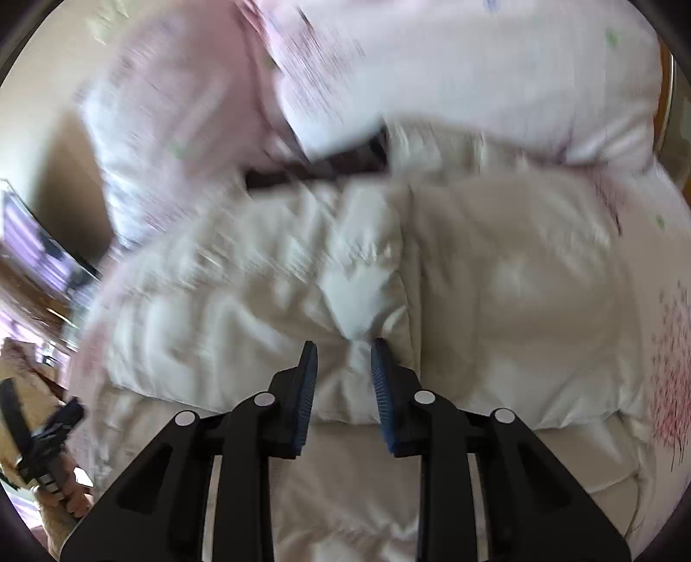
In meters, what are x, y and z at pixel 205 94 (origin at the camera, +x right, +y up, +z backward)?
(-0.187, 0.253, -0.258)

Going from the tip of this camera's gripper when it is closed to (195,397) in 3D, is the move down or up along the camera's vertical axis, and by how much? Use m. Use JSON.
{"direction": "down", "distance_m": 0.040}

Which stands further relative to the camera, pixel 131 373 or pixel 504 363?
pixel 131 373

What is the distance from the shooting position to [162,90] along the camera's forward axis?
235mm

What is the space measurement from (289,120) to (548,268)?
0.964 ft

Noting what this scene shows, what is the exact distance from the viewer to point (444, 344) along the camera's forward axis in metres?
0.14

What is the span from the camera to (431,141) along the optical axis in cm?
20.8

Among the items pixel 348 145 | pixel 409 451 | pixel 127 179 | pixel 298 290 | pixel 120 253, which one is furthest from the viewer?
pixel 120 253

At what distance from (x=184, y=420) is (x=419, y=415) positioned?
0.07 meters

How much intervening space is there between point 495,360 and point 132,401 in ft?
0.92

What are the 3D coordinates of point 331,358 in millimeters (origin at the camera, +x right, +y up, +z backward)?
(-6, -39, -136)

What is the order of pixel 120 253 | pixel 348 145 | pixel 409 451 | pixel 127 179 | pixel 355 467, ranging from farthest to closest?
pixel 120 253 > pixel 127 179 > pixel 348 145 > pixel 355 467 > pixel 409 451

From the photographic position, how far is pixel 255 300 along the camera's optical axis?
154 millimetres

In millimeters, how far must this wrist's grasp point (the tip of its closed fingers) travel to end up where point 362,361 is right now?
9

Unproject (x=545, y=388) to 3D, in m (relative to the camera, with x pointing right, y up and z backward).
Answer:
(0.100, -0.053, -0.097)

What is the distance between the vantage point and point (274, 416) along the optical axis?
0.241 ft

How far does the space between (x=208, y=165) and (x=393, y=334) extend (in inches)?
13.60

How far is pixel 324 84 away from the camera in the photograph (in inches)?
8.42

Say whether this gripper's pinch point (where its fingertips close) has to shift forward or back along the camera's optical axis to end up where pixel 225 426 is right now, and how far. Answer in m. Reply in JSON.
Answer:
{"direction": "back", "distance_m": 0.059}

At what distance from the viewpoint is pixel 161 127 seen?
0.882ft

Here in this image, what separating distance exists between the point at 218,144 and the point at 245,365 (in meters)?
0.32

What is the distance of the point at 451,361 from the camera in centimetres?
13.0

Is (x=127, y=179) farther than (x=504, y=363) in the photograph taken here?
Yes

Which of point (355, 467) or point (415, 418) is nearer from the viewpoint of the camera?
point (415, 418)

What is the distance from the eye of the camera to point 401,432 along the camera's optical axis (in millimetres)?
68

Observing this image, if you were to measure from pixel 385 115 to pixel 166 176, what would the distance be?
1.039 ft

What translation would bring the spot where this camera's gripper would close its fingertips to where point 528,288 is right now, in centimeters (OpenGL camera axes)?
(11.0, 3.3, -0.4)
